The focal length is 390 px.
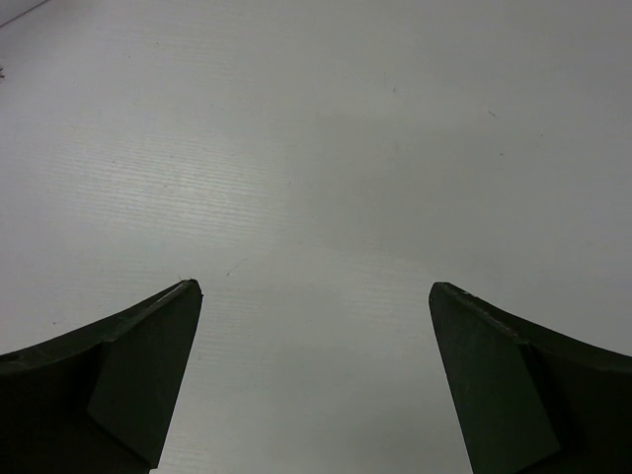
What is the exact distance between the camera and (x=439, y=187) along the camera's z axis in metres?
0.327

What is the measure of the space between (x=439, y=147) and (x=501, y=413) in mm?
275

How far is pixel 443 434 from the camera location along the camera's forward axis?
0.983 ft

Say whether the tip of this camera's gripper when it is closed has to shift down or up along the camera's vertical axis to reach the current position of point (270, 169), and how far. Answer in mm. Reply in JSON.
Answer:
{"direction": "up", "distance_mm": 76}

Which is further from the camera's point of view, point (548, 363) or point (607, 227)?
point (607, 227)

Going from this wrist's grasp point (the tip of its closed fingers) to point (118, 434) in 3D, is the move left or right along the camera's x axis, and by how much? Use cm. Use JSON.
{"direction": "left", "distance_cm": 4.6}

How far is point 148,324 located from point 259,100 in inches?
10.50

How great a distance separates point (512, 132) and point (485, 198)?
0.214 ft

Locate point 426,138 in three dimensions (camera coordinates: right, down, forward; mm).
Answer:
(97, -83, 332)

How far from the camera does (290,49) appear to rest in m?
0.340

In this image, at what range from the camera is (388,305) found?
312 millimetres

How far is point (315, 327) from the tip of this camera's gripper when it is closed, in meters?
0.168

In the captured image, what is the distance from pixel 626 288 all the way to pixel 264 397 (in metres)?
0.310

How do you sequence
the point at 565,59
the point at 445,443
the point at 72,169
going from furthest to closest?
the point at 565,59 → the point at 72,169 → the point at 445,443

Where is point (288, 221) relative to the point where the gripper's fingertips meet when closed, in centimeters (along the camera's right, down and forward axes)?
(-1.9, -3.2, 17.0)

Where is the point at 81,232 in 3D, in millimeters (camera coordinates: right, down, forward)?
(-188, -2, 314)

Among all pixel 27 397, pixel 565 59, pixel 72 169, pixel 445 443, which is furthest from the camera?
pixel 565 59

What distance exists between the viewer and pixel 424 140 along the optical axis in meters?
0.332

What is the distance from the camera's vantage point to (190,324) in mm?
141

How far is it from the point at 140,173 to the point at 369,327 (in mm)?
226

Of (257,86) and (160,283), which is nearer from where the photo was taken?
(160,283)

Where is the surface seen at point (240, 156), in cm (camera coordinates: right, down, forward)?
(-6.0, -6.6, 32.6)

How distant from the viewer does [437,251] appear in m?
0.319

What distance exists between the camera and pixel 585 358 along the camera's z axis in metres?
0.073

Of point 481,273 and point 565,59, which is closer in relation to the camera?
point 481,273

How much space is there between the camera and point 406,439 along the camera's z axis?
0.298 metres

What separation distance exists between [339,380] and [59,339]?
0.800ft
